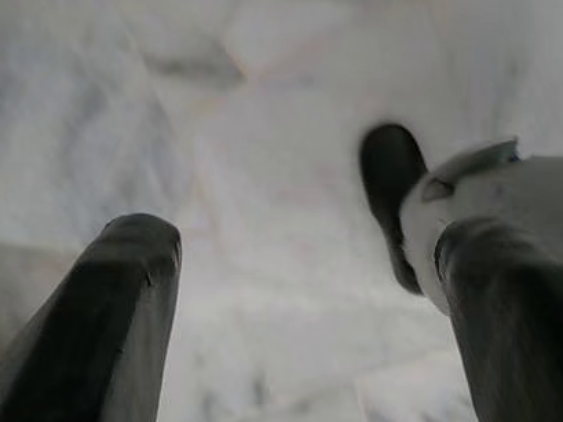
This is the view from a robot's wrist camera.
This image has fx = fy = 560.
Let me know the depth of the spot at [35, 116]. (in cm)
That's 67.3 centimetres.
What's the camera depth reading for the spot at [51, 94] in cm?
66.5 centimetres.
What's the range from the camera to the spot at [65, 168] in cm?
Roughly 67.9 centimetres from the viewpoint.
